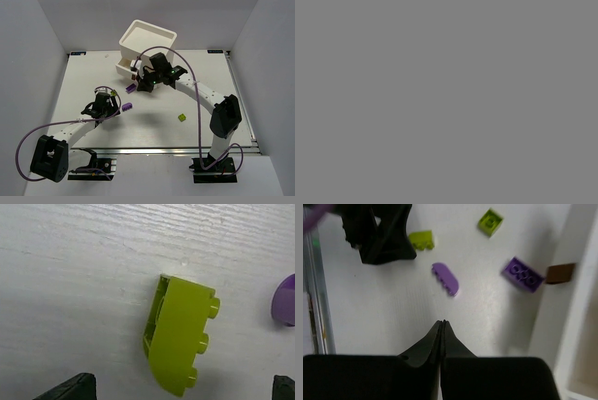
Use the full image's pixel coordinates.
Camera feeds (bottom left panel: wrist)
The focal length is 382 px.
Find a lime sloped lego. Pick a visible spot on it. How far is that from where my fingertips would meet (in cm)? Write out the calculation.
Where the fingertips would meet: at (181, 383), depth ≈ 14.9 cm
Lime sloped lego: at (178, 334), depth ≈ 15.5 cm
Ahead = object depth − fingertip depth = 15.5 − 14.9 = 0.6 cm
Right of the fingertips ≈ -0.1 cm
Down from the fingertips ≈ -1.9 cm
Total distance = √(ahead² + right² + down²) = √(0.6² + (-0.1)² + (-1.9)²) = 2.0 cm
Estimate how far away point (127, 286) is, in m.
0.18
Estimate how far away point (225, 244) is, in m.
0.18
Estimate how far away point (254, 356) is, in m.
0.20
